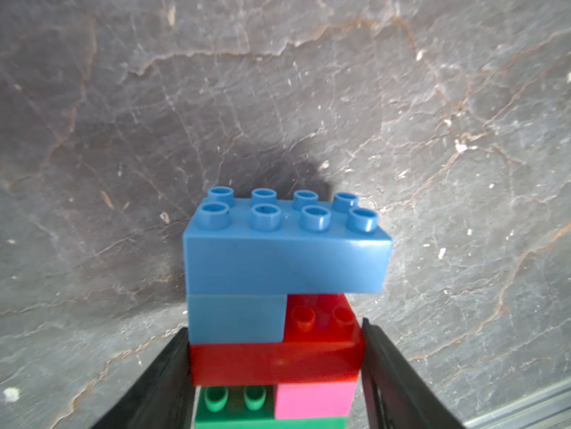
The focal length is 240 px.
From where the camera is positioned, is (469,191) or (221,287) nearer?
(221,287)

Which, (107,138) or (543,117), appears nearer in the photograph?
(107,138)

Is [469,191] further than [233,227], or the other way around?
[469,191]

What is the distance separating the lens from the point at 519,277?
0.163 m

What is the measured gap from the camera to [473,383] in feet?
0.623

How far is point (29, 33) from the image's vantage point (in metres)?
0.069

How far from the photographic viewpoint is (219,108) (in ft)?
0.290

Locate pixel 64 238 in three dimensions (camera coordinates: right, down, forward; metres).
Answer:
(-0.086, 0.009, 0.089)

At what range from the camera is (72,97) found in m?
0.076

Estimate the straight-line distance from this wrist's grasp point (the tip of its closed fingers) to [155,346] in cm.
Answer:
6.2

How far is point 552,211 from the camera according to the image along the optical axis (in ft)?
0.493

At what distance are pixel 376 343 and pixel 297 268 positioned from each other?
0.040 metres

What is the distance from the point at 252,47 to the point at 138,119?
48 millimetres

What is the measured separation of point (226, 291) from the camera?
72 millimetres

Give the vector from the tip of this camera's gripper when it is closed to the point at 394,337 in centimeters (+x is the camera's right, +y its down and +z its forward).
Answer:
(7.1, 2.2, 5.6)

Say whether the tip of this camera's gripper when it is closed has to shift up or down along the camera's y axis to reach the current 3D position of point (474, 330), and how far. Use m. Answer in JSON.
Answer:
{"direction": "down", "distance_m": 0.025}

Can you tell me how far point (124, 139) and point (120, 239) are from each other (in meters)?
0.038

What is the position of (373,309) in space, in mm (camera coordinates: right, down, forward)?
(50, 50, 140)

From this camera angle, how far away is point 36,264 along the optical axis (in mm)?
90

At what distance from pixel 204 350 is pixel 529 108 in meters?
0.179

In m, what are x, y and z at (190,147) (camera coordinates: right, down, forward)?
(-0.037, -0.024, 0.090)

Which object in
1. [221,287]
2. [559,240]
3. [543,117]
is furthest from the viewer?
[559,240]

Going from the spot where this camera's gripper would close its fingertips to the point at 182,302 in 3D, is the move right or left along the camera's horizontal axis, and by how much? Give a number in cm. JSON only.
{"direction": "left", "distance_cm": 4.4}

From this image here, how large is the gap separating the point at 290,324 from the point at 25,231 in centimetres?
10.4

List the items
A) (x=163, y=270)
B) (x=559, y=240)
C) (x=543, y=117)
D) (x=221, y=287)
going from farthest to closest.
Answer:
(x=559, y=240)
(x=543, y=117)
(x=163, y=270)
(x=221, y=287)

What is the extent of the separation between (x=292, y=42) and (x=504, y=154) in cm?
12.1

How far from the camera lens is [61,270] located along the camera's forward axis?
0.304 ft
